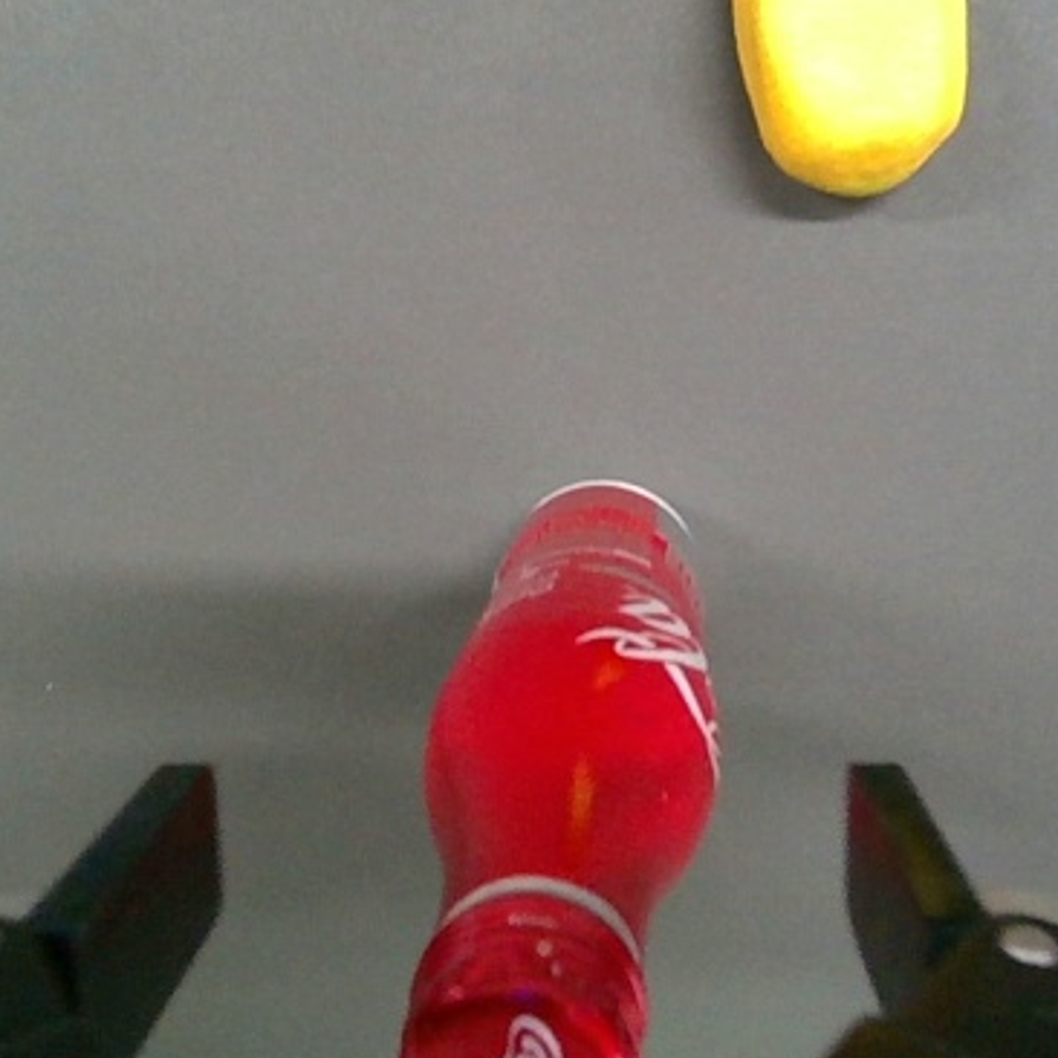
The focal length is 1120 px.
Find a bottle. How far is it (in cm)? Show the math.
Location: (570, 738)
Endpoints: (426, 783), (709, 807)
Apparent span = √((709 - 426)² + (807 - 783)²) = 284 px
Actual span ≈ 4.3 cm
Distance from the camera = focal length · actual span / apparent span = 1120 · 4.3 / 284 = 17.0 cm
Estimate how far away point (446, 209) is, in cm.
29.0
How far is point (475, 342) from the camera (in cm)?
29.5
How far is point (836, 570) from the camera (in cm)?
30.2
